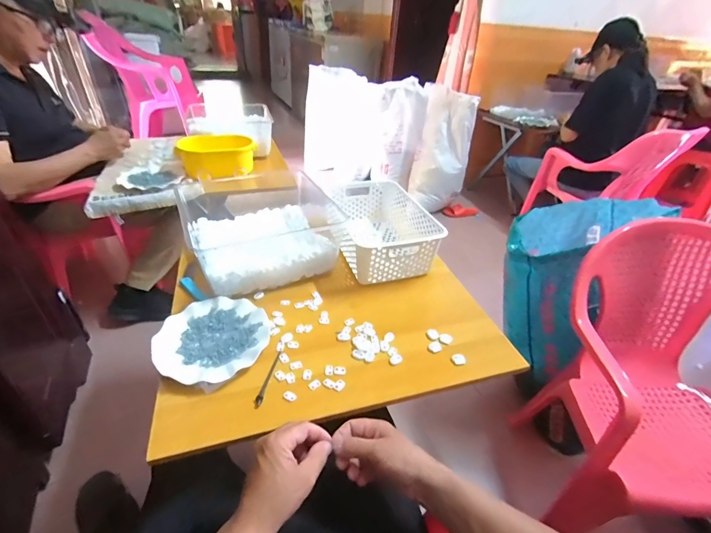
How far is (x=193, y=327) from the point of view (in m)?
0.62

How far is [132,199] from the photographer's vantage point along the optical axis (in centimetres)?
102.6

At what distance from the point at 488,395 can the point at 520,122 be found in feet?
5.08

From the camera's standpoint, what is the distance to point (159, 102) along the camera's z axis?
2323mm

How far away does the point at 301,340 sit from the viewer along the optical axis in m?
0.62

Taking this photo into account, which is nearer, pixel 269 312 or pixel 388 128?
pixel 269 312

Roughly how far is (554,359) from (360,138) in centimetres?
179.9

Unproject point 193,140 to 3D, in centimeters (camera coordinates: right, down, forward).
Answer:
(-51.8, -40.1, 111.2)

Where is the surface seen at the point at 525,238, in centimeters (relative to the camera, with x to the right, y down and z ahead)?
(47.4, -7.9, 97.1)

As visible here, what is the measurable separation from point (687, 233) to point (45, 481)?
1.51 meters

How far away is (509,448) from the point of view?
97.7cm

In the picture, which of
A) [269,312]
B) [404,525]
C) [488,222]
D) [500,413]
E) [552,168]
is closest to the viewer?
[404,525]

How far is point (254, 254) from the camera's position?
33.64 inches

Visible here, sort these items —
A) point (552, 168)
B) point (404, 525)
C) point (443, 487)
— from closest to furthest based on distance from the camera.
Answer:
point (443, 487) < point (404, 525) < point (552, 168)

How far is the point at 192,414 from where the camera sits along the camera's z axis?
50.0 cm

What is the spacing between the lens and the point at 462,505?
0.38 meters

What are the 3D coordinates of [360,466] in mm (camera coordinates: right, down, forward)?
(6, 254, 443)

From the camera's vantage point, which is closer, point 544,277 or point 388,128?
point 544,277

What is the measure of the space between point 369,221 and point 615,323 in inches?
25.71

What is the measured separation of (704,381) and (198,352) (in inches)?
66.90

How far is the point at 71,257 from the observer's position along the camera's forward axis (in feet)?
4.78

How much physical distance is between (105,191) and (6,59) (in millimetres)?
476

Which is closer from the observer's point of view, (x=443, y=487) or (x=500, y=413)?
(x=443, y=487)
